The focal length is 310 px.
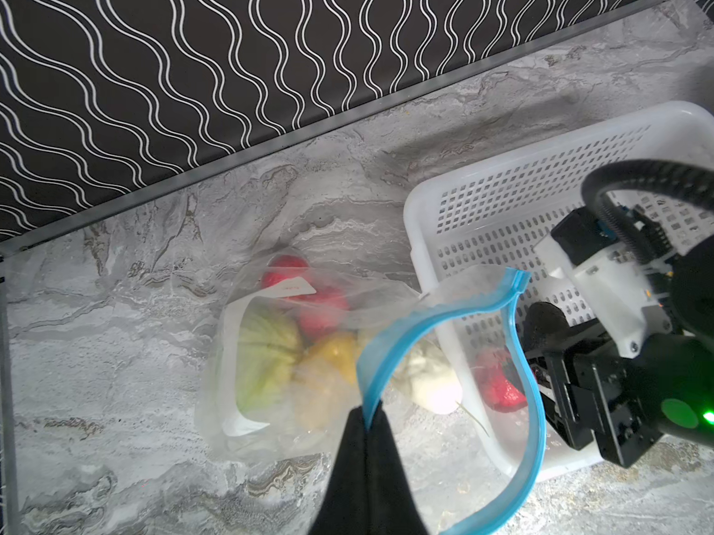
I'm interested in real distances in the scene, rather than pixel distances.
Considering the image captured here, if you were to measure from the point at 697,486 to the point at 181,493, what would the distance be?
1.835ft

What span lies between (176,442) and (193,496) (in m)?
0.057

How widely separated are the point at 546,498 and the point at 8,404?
0.630 metres

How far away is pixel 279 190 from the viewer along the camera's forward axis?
1.433ft

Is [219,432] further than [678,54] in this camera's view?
No

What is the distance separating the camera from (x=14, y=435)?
392 millimetres

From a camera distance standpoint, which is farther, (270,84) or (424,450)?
(270,84)

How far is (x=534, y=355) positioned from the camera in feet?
0.762

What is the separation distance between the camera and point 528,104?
43.8 cm

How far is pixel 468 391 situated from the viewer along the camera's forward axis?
0.267m

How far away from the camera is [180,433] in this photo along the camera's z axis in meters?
0.378

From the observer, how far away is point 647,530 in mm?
321

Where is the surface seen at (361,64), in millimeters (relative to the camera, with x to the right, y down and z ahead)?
(7, -269, 423)

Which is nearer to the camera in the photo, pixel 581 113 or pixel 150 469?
pixel 150 469

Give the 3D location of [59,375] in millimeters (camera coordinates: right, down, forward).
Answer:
(-364, 123, 404)

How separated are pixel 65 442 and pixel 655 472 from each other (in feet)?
2.180

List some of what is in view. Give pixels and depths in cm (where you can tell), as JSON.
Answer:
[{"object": "ribbed green melon", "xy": [262, 356], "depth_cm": 31.0}, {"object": "yellow lemon", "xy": [332, 356]}, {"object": "zip-top bag", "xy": [272, 437]}, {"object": "bagged strawberries", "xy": [320, 308]}, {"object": "white radish", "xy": [429, 380]}, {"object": "zipper", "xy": [527, 375]}]

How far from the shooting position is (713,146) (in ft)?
0.988
